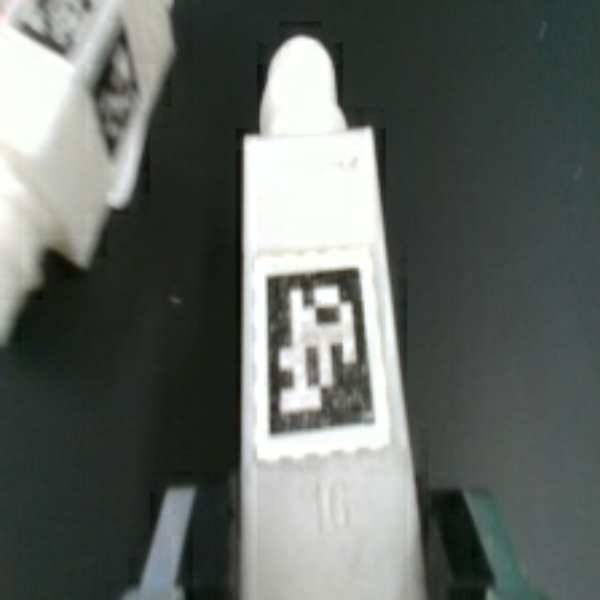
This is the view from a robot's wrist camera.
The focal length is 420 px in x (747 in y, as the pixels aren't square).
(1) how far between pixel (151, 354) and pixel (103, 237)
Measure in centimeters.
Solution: 3.1cm
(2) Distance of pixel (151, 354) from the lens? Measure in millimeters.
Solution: 130mm
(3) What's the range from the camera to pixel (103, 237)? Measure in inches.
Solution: 5.6in
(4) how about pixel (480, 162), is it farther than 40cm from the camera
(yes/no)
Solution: no
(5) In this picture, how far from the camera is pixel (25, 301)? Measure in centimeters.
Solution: 13.3cm
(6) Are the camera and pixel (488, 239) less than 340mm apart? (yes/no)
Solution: yes
